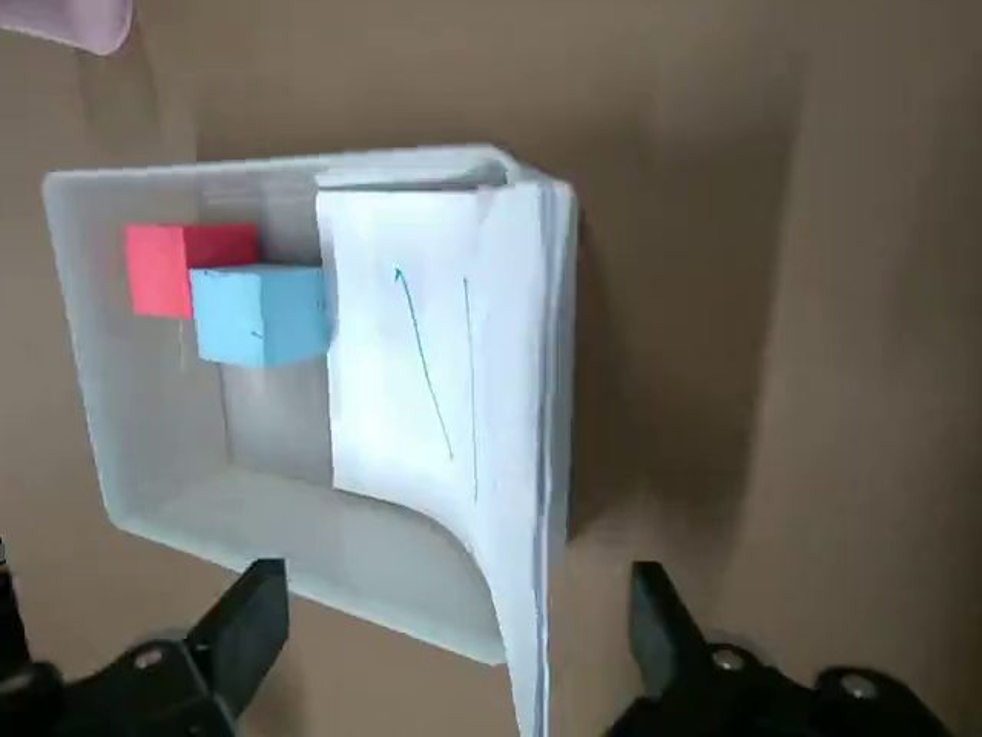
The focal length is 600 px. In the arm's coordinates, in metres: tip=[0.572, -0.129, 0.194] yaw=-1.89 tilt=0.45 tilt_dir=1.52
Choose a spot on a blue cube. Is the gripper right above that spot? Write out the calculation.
Blue cube: pixel (258, 312)
Going straight down, the gripper lands at: (530, 500)
Offset right in the picture ≈ -0.220 m
Offset up in the picture ≈ 0.039 m
Picture right, in the arm's axes = (cos(yaw), sin(yaw)) = (cos(-1.89), sin(-1.89)) = (-0.314, -0.949)
Picture up, in the arm's axes = (-sin(yaw), cos(yaw)) = (0.949, -0.314)
Move = offset right · picture right + offset up · picture up = -0.220 · (-0.314, -0.949) + 0.039 · (0.949, -0.314) = (0.106, 0.197) m
Goal = tip + move = (0.572, -0.129) + (0.106, 0.197) = (0.678, 0.068) m
Length of the move = √(0.106² + 0.197²) = 0.224 m
Lined up (within 0.02 m)? 0.224 ≥ 0.02, so no
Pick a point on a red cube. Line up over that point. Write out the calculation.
Red cube: pixel (189, 266)
Going straight down, the gripper lands at: (530, 500)
Offset right in the picture ≈ -0.281 m
Offset up in the picture ≈ 0.065 m
Picture right, in the arm's axes = (cos(yaw), sin(yaw)) = (cos(-1.89), sin(-1.89)) = (-0.314, -0.949)
Picture up, in the arm's axes = (-sin(yaw), cos(yaw)) = (0.949, -0.314)
Move = offset right · picture right + offset up · picture up = -0.281 · (-0.314, -0.949) + 0.065 · (0.949, -0.314) = (0.150, 0.246) m
Goal = tip + move = (0.572, -0.129) + (0.150, 0.246) = (0.722, 0.117) m
Length of the move = √(0.150² + 0.246²) = 0.288 m
Already lined up (within 0.02 m)? 0.288 ≥ 0.02, so no
